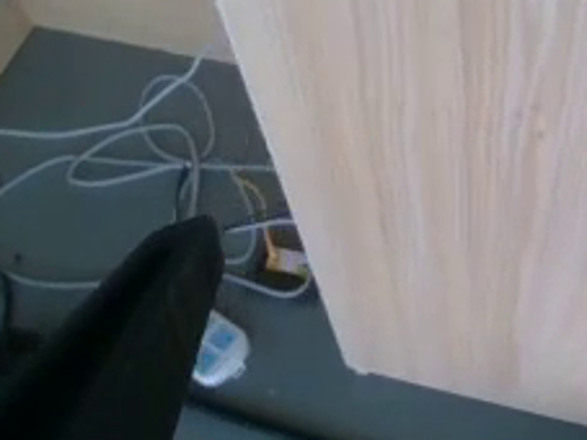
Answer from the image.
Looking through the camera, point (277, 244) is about 119 centimetres away.
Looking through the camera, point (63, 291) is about 123 centimetres away.
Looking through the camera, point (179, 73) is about 136 centimetres away.
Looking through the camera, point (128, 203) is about 127 centimetres away.
